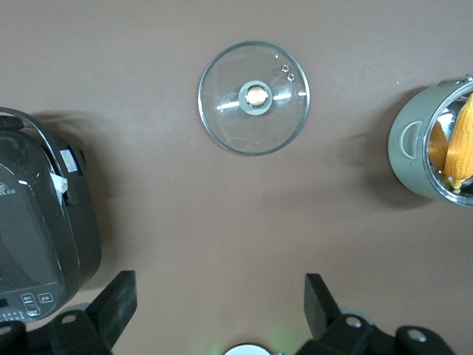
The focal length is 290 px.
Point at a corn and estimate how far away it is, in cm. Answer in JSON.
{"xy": [459, 162], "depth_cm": 51.5}
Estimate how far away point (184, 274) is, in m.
0.685
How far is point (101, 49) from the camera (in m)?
0.597
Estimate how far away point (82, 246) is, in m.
0.538
